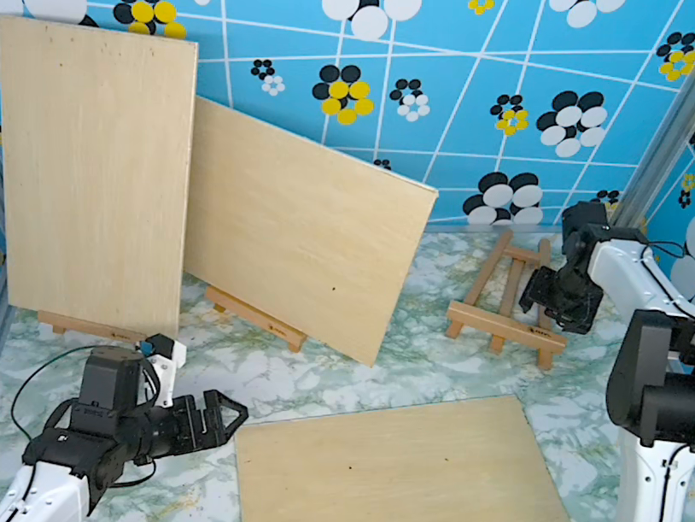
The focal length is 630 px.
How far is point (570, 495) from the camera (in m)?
0.897
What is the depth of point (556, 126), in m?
1.095
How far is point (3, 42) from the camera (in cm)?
88.7
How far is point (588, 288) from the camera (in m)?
0.894
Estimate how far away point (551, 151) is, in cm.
113.6
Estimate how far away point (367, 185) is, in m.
0.868
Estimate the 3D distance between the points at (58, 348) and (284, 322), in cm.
38.6
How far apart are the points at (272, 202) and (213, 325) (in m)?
0.259
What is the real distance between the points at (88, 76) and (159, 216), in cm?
21.5
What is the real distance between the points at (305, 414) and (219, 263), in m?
0.282
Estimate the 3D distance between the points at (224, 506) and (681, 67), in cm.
98.0
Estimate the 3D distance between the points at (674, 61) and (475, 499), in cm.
75.1
